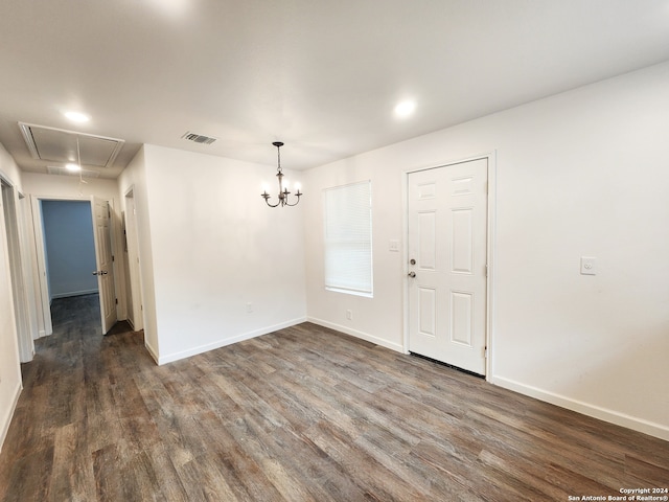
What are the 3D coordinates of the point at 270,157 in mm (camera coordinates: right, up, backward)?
(-837, 1218, -3629)

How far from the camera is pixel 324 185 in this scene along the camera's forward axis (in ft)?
13.4

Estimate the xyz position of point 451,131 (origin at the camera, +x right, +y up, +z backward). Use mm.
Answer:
(1153, 1184, -2758)

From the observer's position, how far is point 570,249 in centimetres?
216

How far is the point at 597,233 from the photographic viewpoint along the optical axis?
6.69 feet

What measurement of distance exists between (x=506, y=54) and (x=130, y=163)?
4.24 metres

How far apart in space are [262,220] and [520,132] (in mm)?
3108

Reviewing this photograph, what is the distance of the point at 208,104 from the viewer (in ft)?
7.06

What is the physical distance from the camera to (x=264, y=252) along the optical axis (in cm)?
402

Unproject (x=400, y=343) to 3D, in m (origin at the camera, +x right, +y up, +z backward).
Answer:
(0.79, -1.10, -3.32)

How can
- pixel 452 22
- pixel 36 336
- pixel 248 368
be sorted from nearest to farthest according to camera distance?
pixel 452 22 → pixel 248 368 → pixel 36 336

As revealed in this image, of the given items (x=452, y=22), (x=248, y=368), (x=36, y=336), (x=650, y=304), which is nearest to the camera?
(x=452, y=22)

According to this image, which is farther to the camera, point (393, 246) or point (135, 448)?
point (393, 246)

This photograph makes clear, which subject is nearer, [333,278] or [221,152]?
[221,152]

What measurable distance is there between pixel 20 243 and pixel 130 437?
3.03 meters

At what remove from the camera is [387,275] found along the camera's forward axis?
3.42 meters

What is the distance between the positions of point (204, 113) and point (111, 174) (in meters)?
3.10

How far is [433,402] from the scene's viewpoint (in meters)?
2.34

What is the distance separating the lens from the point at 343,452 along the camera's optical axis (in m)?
1.82

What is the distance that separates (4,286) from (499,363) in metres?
4.44

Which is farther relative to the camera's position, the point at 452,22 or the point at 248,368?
the point at 248,368

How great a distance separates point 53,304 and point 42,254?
2.88 metres

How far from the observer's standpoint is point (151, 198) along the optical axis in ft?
9.96
